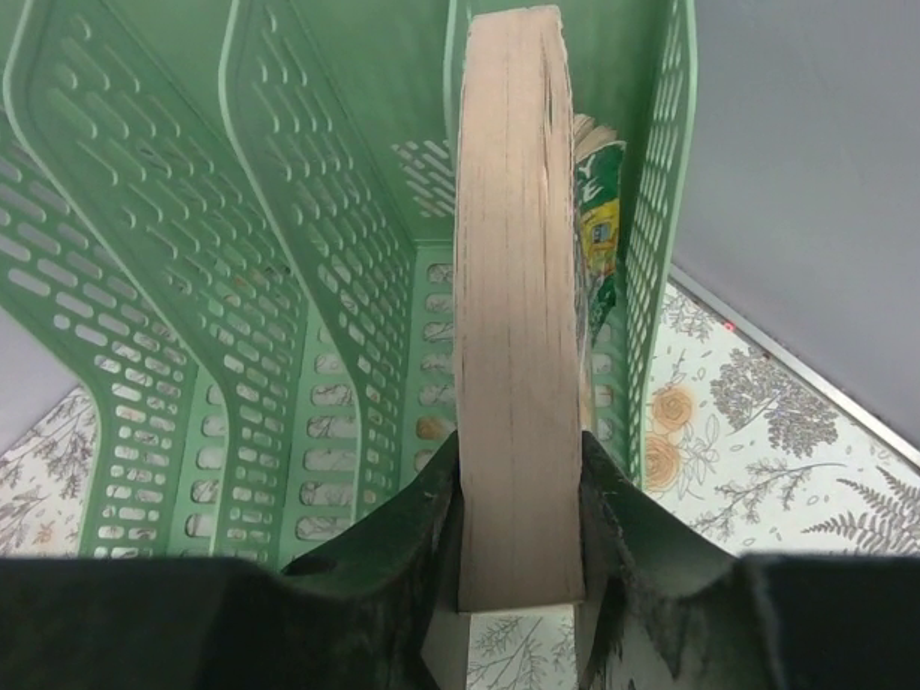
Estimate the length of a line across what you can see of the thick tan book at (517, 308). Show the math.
Physical span ≈ 2.3 cm
Opposite edges: (455, 310), (575, 307)
Span in the image = √((575 - 455)² + (310 - 307)²) = 120 px
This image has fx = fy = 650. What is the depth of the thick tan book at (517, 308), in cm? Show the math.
Distance from the camera = focal length × physical span / span in the image = 650 × 2.3 / 120 = 12.5 cm
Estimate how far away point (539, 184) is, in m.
0.129
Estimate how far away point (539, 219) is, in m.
0.127
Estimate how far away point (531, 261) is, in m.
0.125
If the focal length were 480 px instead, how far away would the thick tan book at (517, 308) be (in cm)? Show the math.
Distance from the camera = focal length × physical span / span in the image = 480 × 2.3 / 120 = 9.2 cm
